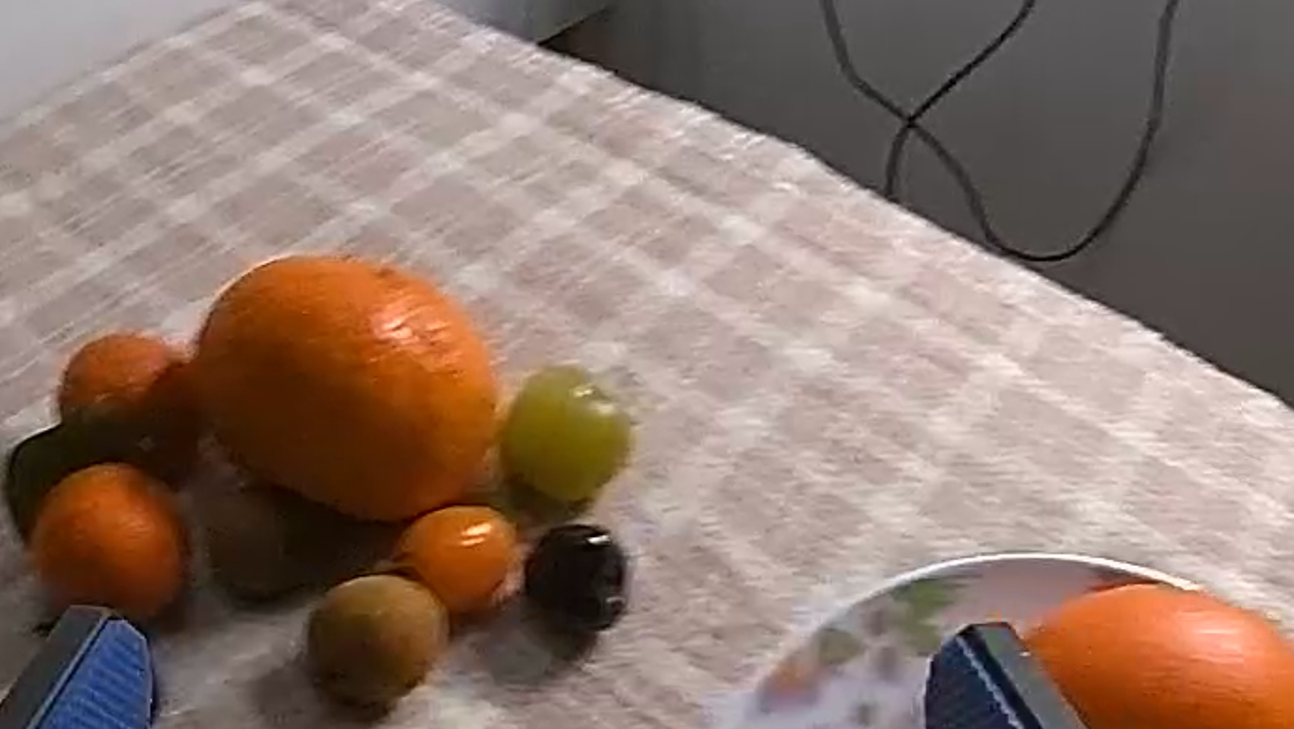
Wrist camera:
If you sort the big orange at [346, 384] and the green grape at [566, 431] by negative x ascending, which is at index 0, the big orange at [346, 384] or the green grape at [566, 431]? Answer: The green grape.
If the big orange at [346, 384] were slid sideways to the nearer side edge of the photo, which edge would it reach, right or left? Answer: Left.
